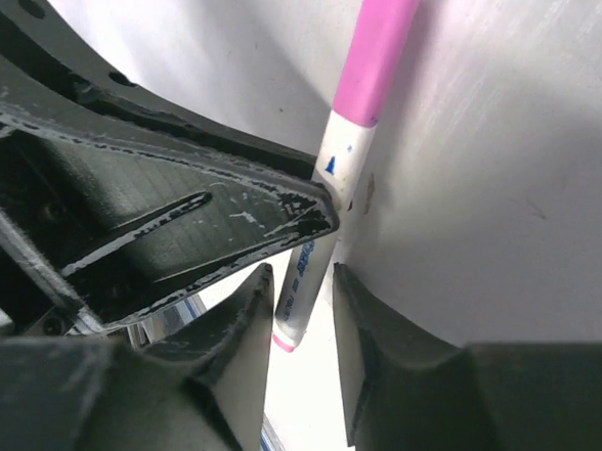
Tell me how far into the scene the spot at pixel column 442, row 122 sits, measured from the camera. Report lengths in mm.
About 94 mm.
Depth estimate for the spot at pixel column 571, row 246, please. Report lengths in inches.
About 3.1 in.
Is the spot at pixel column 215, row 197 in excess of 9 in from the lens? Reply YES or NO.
NO.
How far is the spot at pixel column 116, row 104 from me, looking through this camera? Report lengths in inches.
About 4.7 in.
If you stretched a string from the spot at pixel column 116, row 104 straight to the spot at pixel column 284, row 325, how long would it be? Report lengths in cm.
About 8.9 cm.
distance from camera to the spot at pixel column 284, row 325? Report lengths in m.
About 0.141 m.
